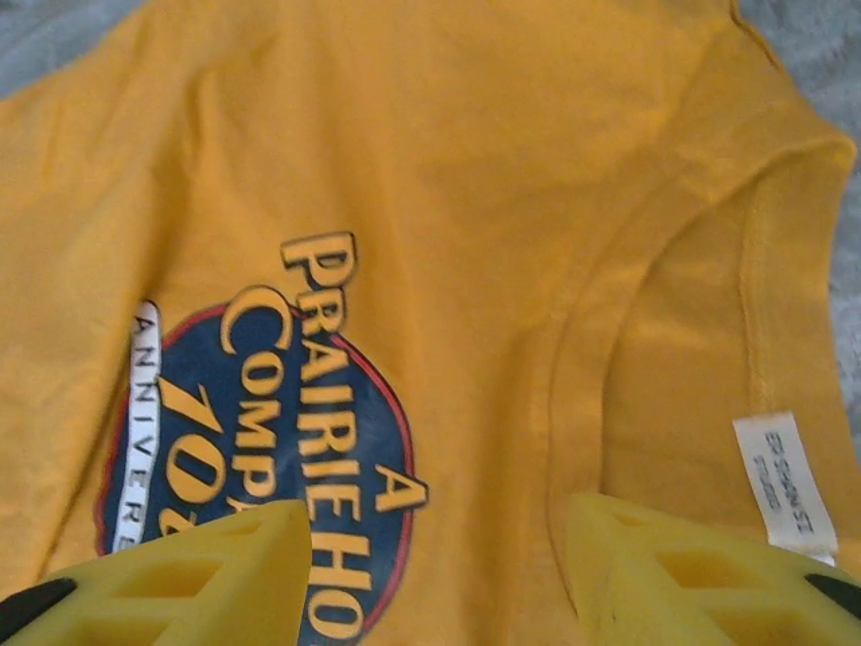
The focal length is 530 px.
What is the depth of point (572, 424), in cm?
18.4
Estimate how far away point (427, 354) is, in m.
0.204
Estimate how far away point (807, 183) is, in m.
0.168
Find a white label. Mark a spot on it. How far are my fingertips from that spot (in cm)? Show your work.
Where the fingertips would meet: at (438, 522), depth ≈ 9.3 cm
White label: at (794, 510), depth ≈ 16.1 cm
Forward = object depth − fingertip depth = 16.1 − 9.3 = 6.8 cm
Right of the fingertips ≈ 11.1 cm
Down from the fingertips ≈ 2.3 cm
Total distance = √(forward² + right² + down²) = √(6.8² + 11.1² + 2.3²) = 13.2 cm
